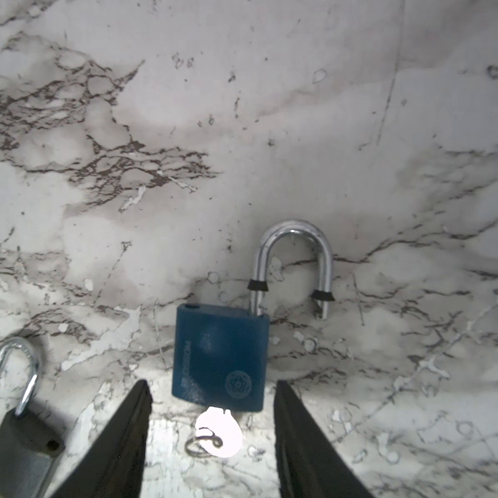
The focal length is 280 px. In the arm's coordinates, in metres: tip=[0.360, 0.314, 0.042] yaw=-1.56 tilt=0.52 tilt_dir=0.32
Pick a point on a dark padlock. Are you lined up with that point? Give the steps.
Dark padlock: at (25, 450)
Going straight down, the gripper lands at: (217, 379)
Error right in the image ≈ -0.087 m
Error up in the image ≈ -0.037 m
Image right, in the arm's axes = (cos(yaw), sin(yaw)) = (cos(-1.56), sin(-1.56)) = (0.011, -1.000)
Image up, in the arm's axes = (-sin(yaw), cos(yaw)) = (1.000, 0.011)
Move = error right × image right + error up × image up = -0.087 × (0.011, -1.000) + (-0.037) × (1.000, 0.011) = (-0.038, 0.087) m
Target = tip + move = (0.360, 0.314) + (-0.038, 0.087) = (0.322, 0.401) m
Length of the move = √((-0.038)² + 0.087²) = 0.095 m
Lined up (within 0.02 m)? 0.095 ≥ 0.02, so no
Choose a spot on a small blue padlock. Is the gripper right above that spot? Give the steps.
Small blue padlock: at (222, 334)
Going straight down, the gripper lands at: (217, 379)
Error right in the image ≈ 0.002 m
Error up in the image ≈ 0.016 m
Image right, in the arm's axes = (cos(yaw), sin(yaw)) = (cos(-1.56), sin(-1.56)) = (0.011, -1.000)
Image up, in the arm's axes = (-sin(yaw), cos(yaw)) = (1.000, 0.011)
Move = error right × image right + error up × image up = 0.002 × (0.011, -1.000) + 0.016 × (1.000, 0.011) = (0.016, -0.002) m
Target = tip + move = (0.360, 0.314) + (0.016, -0.002) = (0.376, 0.312) m
Length of the move = √(0.016² + (-0.002)²) = 0.016 m
Lined up (within 0.02 m)? 0.016 < 0.02, so yes
